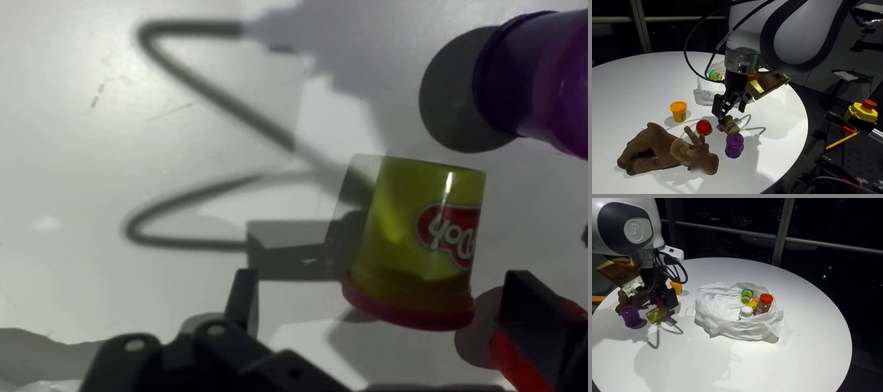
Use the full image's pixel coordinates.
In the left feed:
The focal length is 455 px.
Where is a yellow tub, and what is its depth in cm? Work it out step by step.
Position in the image: (411, 227)
Endpoints: (403, 326), (427, 162)
Size in pixels = √((427 − 403)² + (326 − 162)²) = 166 px
Real size ≈ 5.7 cm
Distance from the camera = focal length × real size / size in pixels = 455 × 5.7 / 166 = 15.6 cm
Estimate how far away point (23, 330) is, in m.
0.21
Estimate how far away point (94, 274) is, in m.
0.20
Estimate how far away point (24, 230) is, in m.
0.19
